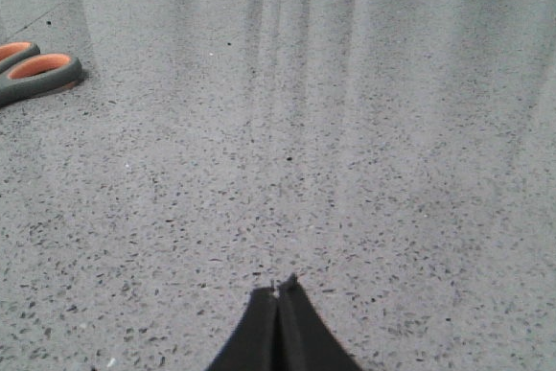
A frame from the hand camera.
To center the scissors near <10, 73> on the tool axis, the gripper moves 17.5cm to the left and 3.5cm up.
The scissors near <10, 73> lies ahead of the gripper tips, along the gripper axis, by 22.2cm.
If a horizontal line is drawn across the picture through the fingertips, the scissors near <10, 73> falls above it.
